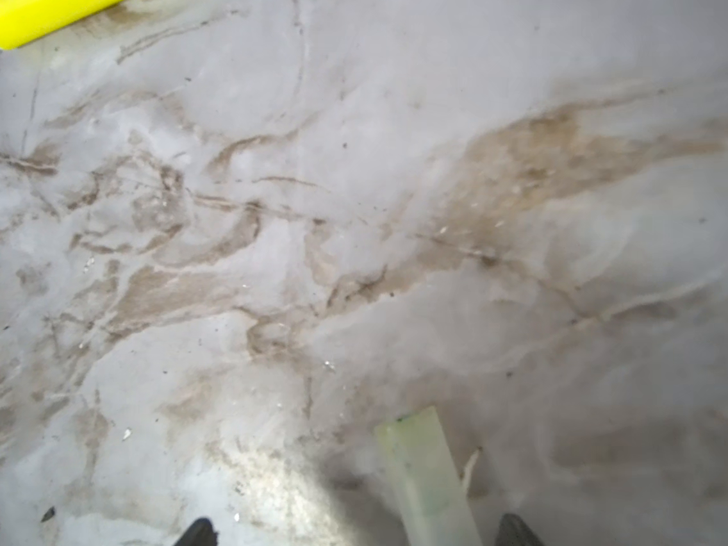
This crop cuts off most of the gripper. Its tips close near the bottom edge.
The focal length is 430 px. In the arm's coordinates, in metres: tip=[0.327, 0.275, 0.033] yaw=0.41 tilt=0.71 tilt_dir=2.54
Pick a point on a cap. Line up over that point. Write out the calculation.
Cap: pixel (430, 512)
Where the gripper would land: (377, 513)
Gap right in the picture ≈ 0.014 m
Gap up in the picture ≈ 0.002 m
Picture right, in the arm's axes = (cos(yaw), sin(yaw)) = (cos(0.41), sin(0.41)) = (0.917, 0.399)
Picture up, in the arm's axes = (-sin(yaw), cos(yaw)) = (-0.399, 0.917)
Move = gap right × picture right + gap up × picture up = 0.014 × (0.917, 0.399) + 0.002 × (-0.399, 0.917) = (0.012, 0.007) m
New position = tip + move = (0.327, 0.275) + (0.012, 0.007) = (0.339, 0.282) m
Distance to move = √(0.012² + 0.007²) = 0.014 m
Lined up before the move (within 0.02 m)? 0.014 < 0.02, so yes
